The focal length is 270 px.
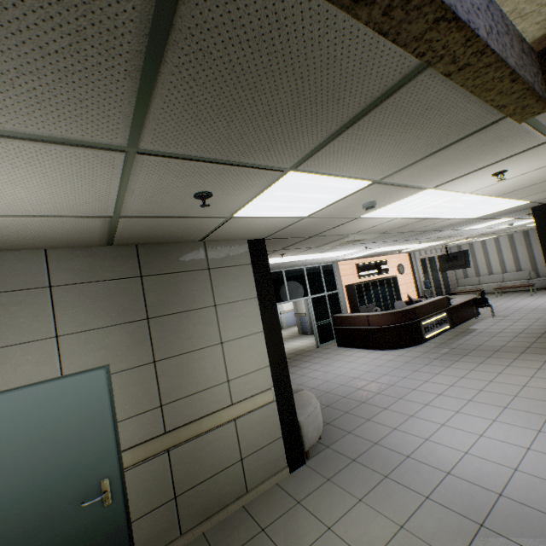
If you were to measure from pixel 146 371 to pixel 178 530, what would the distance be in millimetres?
1722

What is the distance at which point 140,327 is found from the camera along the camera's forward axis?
304 cm

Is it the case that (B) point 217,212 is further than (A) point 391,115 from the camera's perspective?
Yes

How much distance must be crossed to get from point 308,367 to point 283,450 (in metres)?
4.82

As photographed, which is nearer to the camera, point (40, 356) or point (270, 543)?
point (40, 356)

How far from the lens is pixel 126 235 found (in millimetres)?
2695

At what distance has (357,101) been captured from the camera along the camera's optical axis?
4.27ft

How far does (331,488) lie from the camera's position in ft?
10.9

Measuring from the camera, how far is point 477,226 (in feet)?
26.4

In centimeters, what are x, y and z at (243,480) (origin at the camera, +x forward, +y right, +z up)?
(339, -37, -258)

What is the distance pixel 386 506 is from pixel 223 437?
1.93m

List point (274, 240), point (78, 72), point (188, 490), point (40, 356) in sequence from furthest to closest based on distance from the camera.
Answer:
point (274, 240) > point (188, 490) > point (40, 356) > point (78, 72)

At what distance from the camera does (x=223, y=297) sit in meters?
3.64

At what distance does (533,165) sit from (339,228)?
7.50ft

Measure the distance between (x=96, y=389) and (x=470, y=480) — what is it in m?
4.09

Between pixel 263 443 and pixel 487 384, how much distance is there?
14.9 feet

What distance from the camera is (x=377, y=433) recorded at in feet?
14.1

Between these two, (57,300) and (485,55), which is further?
(57,300)

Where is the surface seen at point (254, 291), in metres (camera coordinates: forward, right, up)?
(3.91, -0.26, -0.26)

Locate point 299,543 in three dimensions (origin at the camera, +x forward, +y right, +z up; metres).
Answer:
(2.69, 0.26, -2.67)

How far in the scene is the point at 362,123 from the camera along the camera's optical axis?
4.89 feet

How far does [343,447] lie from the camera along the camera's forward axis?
4.10m

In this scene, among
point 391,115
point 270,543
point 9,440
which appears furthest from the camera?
point 270,543
